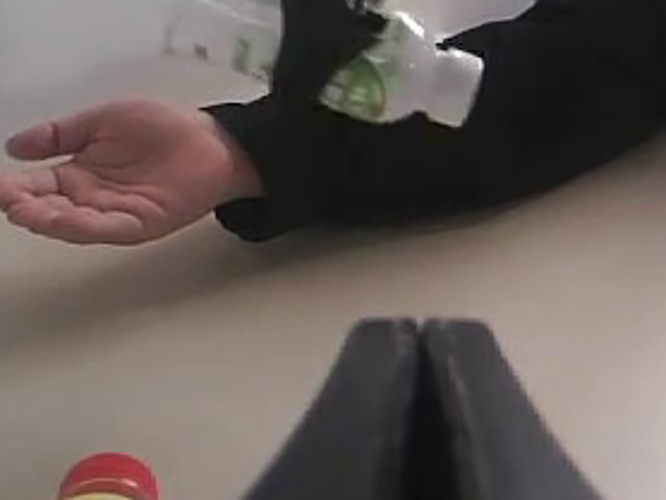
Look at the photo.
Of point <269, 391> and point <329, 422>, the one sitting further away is point <269, 391>.
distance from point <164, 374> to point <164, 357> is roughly 1.5cm
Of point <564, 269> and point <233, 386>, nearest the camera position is point <233, 386>.
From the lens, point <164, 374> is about 65.5cm away.
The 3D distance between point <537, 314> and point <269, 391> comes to 17.7cm.
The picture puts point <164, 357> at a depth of 66.8cm.
